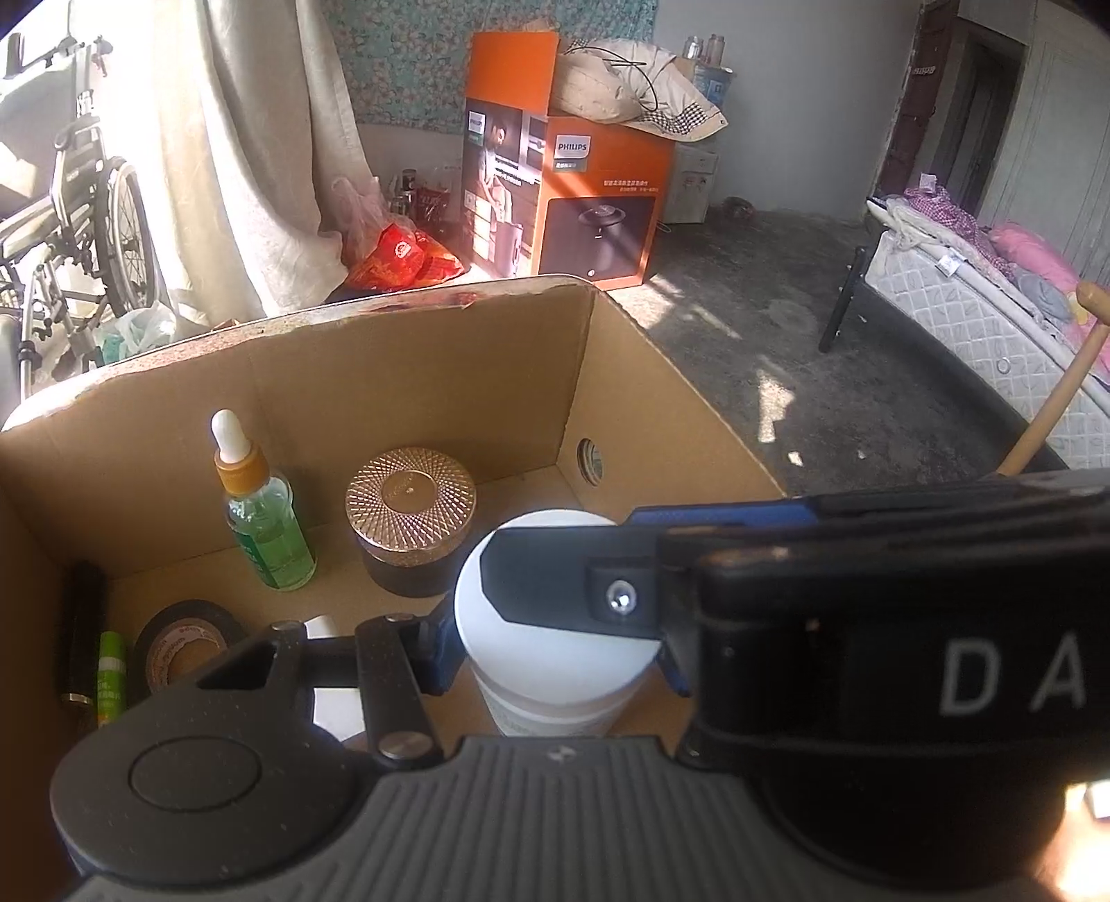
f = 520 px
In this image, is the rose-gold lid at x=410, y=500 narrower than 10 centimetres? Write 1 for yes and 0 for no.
1
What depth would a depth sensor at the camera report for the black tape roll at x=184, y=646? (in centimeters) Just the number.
18.4
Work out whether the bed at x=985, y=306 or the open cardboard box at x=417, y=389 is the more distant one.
bed
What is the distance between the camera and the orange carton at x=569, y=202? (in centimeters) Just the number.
117.9
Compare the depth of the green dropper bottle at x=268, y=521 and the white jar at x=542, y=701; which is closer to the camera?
white jar
